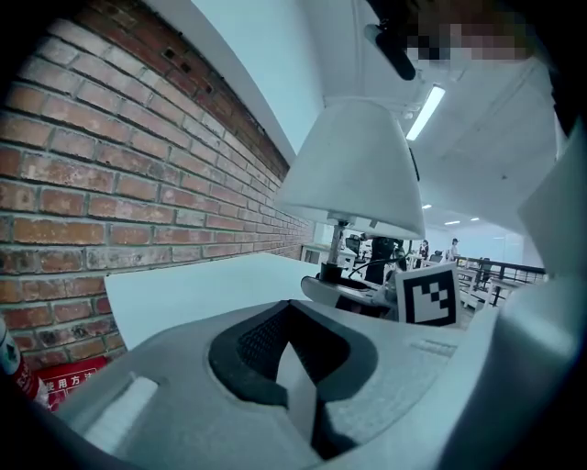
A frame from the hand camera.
point column 271, row 182 depth value: 0.899m
shallower of point column 171, row 212 and point column 357, row 176: point column 357, row 176
lens-to-point column 201, row 233 distance: 0.452m
range to point column 330, row 301: 0.153m
point column 222, row 263 depth: 0.519m
point column 331, row 158 depth (from camera): 0.125m
Distance (point column 357, row 176, point column 171, row 212): 0.473m
3D dist point column 222, row 263 to point column 331, row 158: 0.545m
